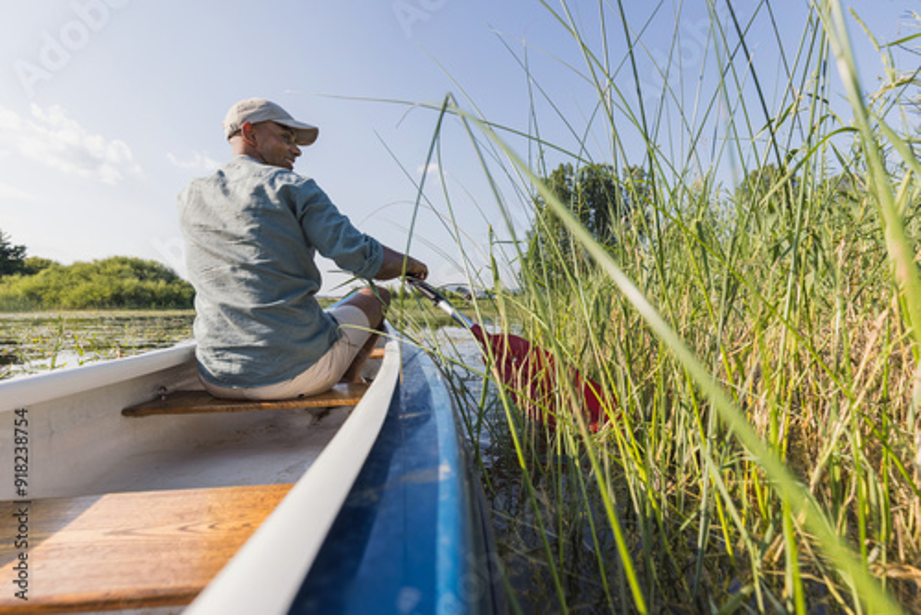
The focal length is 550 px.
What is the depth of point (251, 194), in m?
1.427
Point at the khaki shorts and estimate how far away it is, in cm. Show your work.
Position in the image: (319, 369)
Edges: (216, 396), (369, 330)
Apparent span = √((369 − 216)² + (396 − 330)²) = 167 px
True span ≈ 49.4 cm
Depth = focal length × true span ÷ apparent span = 550 × 49.4 ÷ 167 = 162.7 cm
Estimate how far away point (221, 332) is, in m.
1.477
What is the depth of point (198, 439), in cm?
159.8
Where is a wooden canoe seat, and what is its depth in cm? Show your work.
Position in the image: (244, 406)
Edges: (122, 411), (367, 389)
Apparent span = √((367 − 122)² + (411 − 389)²) = 246 px
True span ≈ 65.6 cm
Depth = focal length × true span ÷ apparent span = 550 × 65.6 ÷ 246 = 146.7 cm
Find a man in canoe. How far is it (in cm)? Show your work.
Position in the image: (275, 267)
Edges: (245, 102), (297, 393)
Apparent span = √((297 − 245)² + (393 − 102)²) = 296 px
True span ≈ 80.2 cm
Depth = focal length × true span ÷ apparent span = 550 × 80.2 ÷ 296 = 149.0 cm
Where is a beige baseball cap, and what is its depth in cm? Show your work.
Position in the image: (268, 115)
Edges: (229, 111), (319, 131)
Apparent span = √((319 − 229)² + (131 − 111)²) = 92 px
True span ≈ 27.5 cm
Depth = focal length × true span ÷ apparent span = 550 × 27.5 ÷ 92 = 164.4 cm
